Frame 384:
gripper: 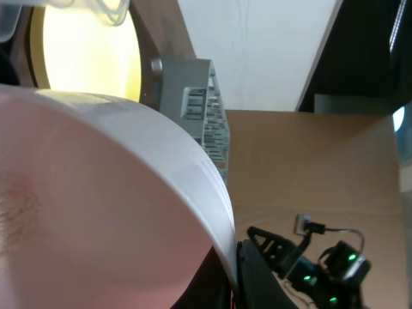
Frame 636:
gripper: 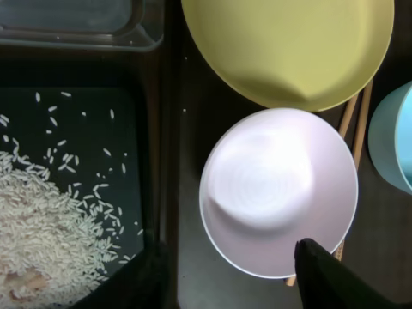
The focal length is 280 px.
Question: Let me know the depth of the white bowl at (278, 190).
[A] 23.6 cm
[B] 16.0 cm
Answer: [A] 23.6 cm

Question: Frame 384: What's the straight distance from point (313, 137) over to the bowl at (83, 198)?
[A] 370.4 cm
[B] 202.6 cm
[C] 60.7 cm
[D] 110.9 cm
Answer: [D] 110.9 cm

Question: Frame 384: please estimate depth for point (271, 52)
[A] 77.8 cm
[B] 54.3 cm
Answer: [A] 77.8 cm

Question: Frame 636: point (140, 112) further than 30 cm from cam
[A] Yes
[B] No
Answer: [B] No

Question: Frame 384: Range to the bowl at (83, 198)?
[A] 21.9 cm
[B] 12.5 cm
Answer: [B] 12.5 cm

